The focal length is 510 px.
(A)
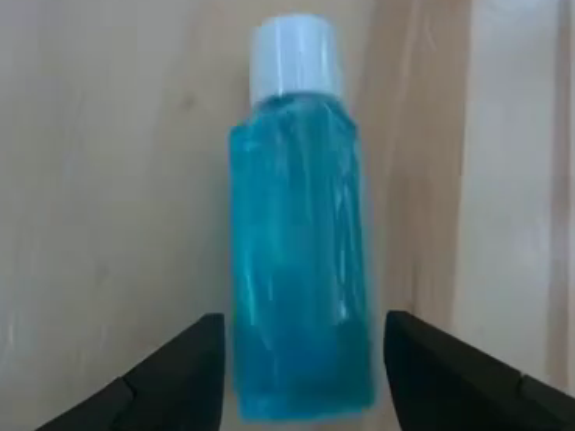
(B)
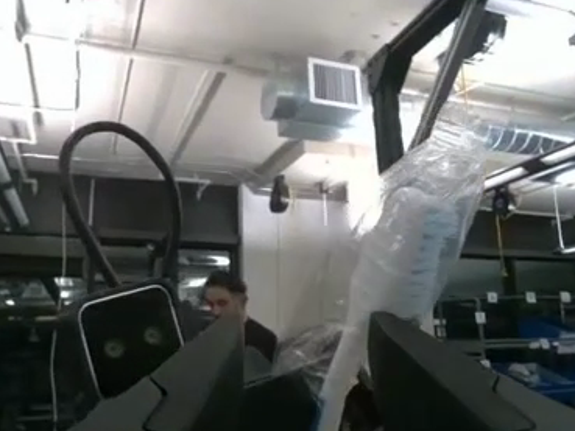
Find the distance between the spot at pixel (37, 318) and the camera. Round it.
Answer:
around 441 cm
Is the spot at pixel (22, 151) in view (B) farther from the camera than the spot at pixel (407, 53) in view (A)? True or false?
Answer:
true
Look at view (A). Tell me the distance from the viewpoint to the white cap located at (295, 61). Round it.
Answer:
around 11 cm
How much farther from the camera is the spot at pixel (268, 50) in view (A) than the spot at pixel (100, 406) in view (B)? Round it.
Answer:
5 cm
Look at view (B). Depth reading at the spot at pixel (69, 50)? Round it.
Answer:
around 301 cm
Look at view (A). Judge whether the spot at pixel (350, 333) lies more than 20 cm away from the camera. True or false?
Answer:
false
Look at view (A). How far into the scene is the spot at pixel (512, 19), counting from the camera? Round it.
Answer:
around 18 cm
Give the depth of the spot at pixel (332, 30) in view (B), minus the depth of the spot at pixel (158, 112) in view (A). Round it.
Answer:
286 cm
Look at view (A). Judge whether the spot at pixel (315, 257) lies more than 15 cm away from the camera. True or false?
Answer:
false
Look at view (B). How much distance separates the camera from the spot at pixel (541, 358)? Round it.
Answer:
around 493 cm
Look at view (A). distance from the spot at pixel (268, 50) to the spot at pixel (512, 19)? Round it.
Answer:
around 11 cm
